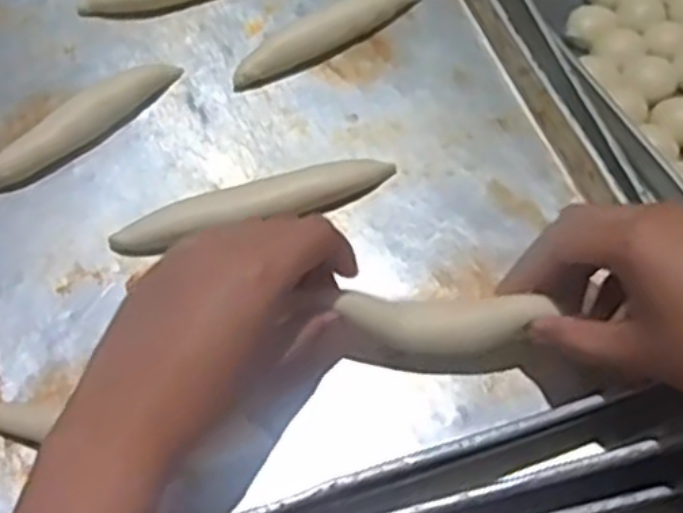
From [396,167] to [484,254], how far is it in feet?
0.237

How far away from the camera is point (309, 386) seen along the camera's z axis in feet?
1.391

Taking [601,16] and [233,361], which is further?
[601,16]

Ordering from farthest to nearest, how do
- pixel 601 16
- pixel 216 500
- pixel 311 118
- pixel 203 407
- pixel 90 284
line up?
1. pixel 601 16
2. pixel 311 118
3. pixel 90 284
4. pixel 216 500
5. pixel 203 407

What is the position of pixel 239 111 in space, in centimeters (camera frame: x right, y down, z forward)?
(-6.3, -8.9, 51.0)

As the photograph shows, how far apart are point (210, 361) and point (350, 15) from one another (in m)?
0.275

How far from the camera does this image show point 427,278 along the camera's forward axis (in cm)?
45.6

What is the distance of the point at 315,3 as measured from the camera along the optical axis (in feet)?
1.817

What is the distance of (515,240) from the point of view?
1.543 ft

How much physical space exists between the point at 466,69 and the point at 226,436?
27.1 cm

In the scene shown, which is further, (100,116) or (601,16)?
(601,16)

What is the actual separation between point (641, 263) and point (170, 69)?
301mm

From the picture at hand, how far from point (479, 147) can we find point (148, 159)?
0.644 feet

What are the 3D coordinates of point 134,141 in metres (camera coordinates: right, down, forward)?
(-0.125, -0.069, 0.496)

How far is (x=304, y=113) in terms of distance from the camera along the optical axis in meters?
0.511

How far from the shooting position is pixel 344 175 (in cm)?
47.6

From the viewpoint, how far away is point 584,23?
2.800ft

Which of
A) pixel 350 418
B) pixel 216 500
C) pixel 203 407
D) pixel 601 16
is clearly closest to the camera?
pixel 203 407

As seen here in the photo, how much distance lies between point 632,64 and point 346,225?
0.460 meters

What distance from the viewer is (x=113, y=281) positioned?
45.1cm

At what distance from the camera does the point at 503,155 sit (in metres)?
0.496

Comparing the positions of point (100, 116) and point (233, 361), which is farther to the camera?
point (100, 116)

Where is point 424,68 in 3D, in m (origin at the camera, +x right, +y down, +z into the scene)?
(0.053, -0.119, 0.526)
